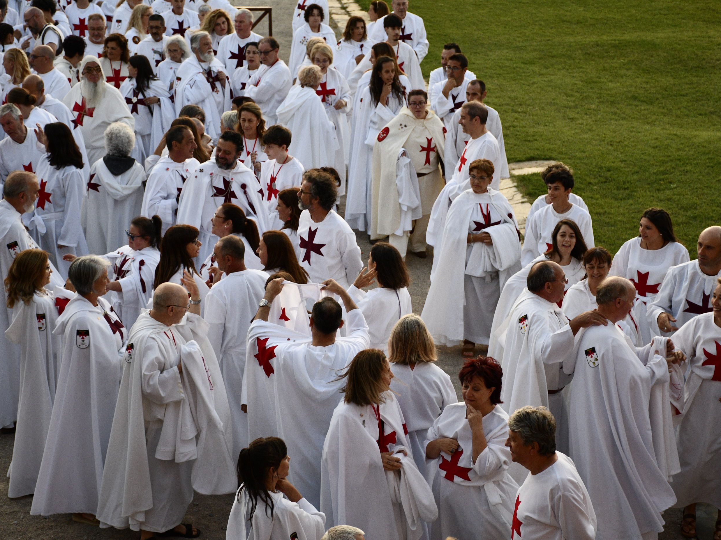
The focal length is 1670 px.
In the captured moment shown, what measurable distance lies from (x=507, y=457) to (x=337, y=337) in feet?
7.98

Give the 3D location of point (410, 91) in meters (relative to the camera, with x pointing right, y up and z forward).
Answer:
(0.62, 2.23, 20.76)

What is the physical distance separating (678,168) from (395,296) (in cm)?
1446

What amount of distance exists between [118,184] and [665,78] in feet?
64.2

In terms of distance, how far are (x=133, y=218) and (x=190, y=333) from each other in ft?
21.6

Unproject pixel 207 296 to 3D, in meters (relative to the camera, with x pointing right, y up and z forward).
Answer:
(-1.13, -0.20, 12.28)

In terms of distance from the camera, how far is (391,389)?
10.2 metres

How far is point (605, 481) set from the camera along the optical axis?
1099cm

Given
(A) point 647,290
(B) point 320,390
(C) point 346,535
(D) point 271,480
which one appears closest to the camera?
(C) point 346,535

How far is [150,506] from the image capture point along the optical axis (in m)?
11.1

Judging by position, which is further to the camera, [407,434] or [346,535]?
[407,434]

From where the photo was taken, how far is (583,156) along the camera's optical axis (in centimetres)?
2719

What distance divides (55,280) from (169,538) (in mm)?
2890

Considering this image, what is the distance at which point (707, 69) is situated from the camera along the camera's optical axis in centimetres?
3516

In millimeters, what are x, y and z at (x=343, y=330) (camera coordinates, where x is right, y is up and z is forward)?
(-119, -432, 11969)

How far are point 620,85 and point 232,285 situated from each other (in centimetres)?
2312

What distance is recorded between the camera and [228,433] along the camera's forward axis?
1197cm

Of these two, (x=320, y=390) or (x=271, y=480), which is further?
(x=320, y=390)

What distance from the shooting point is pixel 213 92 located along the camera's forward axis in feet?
74.8

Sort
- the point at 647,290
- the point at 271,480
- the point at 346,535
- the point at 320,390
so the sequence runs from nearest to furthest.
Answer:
1. the point at 346,535
2. the point at 271,480
3. the point at 320,390
4. the point at 647,290

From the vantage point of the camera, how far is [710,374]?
461 inches

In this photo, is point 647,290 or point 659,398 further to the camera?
point 647,290

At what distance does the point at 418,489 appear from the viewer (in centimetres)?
960
